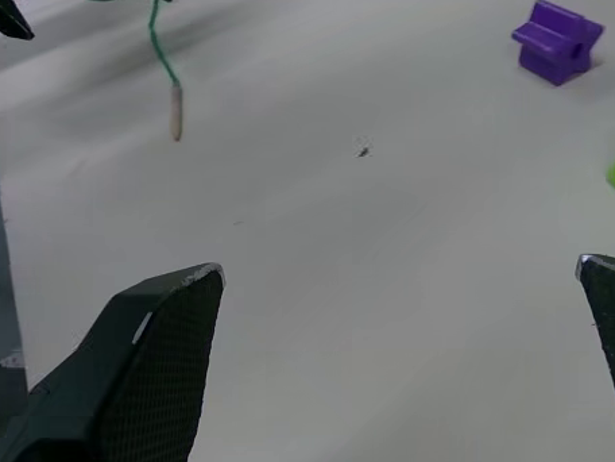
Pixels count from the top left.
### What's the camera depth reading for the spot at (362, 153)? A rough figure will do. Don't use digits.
Ten inches

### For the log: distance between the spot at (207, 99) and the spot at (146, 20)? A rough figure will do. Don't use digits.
Five inches

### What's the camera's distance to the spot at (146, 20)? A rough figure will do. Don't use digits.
Sixteen inches

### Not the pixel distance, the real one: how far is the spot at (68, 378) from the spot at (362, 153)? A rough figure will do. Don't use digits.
Eight inches

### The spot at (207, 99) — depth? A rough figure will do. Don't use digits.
Thirteen inches

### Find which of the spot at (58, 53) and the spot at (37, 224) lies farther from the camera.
The spot at (58, 53)

